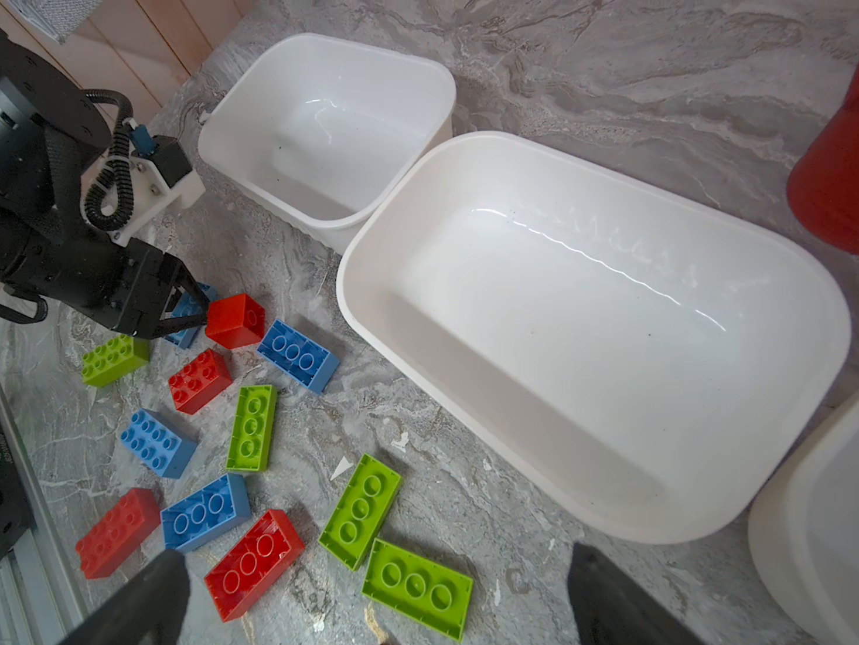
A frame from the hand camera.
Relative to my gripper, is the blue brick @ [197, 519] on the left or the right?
Confirmed: left.

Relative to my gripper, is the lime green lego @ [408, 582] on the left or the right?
Confirmed: right.

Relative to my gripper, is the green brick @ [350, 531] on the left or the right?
Confirmed: left.

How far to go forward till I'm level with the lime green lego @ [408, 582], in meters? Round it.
About 0.09 m, forward only.

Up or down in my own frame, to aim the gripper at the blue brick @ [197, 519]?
Move the gripper down.

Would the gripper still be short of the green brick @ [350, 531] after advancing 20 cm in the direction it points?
no

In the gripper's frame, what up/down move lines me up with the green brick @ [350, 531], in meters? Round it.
Go 0.14 m down.

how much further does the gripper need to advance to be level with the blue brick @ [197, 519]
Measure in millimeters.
The blue brick @ [197, 519] is 151 mm ahead.

